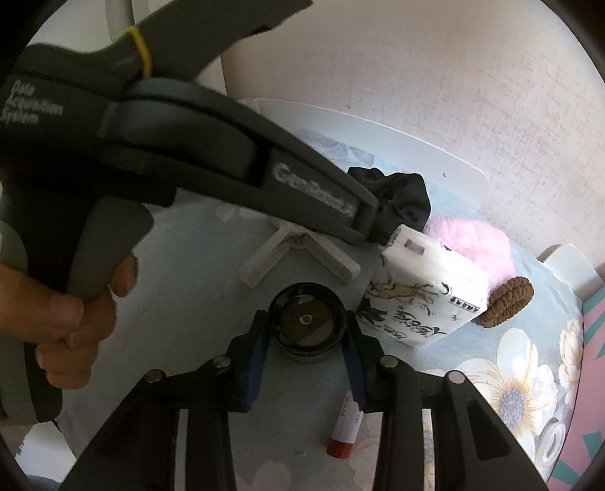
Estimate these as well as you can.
Operator: In terms of distance to the camera, which is greater: point x=394, y=81 or point x=306, y=79?
Robot: Of point x=394, y=81 and point x=306, y=79, the one with the larger depth is point x=306, y=79.
Operator: Let me know the depth of point x=291, y=391.
Robot: Measured from the camera, point x=291, y=391 is 0.099 meters away.
Operator: Which lies at the greater depth: point x=436, y=345 or point x=312, y=96?
Robot: Between point x=436, y=345 and point x=312, y=96, the greater distance from the camera belongs to point x=312, y=96.
